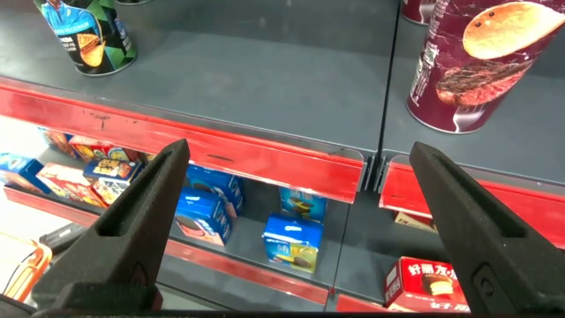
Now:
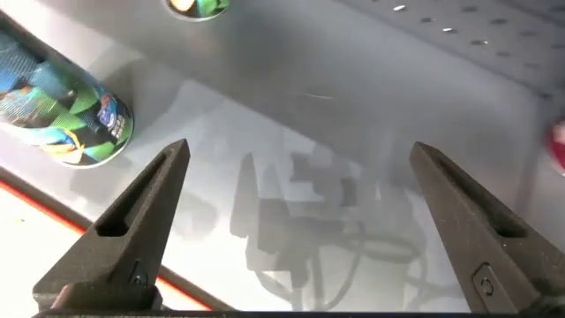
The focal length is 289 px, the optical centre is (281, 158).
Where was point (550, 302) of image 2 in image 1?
on the gripper
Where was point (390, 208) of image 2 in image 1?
[302, 49]
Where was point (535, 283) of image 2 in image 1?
on the gripper
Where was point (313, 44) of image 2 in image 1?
out of view
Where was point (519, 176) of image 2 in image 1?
[394, 19]
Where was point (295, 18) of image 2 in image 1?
out of view
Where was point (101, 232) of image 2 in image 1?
on the gripper
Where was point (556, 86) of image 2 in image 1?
out of view
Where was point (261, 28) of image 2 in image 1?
out of view
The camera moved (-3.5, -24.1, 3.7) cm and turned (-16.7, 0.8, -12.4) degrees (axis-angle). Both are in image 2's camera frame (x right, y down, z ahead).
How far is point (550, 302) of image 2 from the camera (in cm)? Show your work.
Same point in image 1: it moves with the camera, so can't triangulate
Depth by eye ≈ 6.1 cm
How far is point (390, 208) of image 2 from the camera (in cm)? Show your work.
Same point in image 1: (302, 49)
Lens distortion: small
With the camera's turn undone = (302, 49) rotated by (16.7, -0.8, 12.4) degrees = (338, -53)
Disparity in y = -53 - 208 = -261 px
Pixels from centre = -53 - 158 = -211 px
Depth = (focal length · move down - pixels from centre · move ahead) / disparity = (289 · (-24.1) - (-211) · 3.7) / (-261) = (-6964.9 - (-780.7)) / (-261) = -6184.2 / (-261) = 23.7 cm
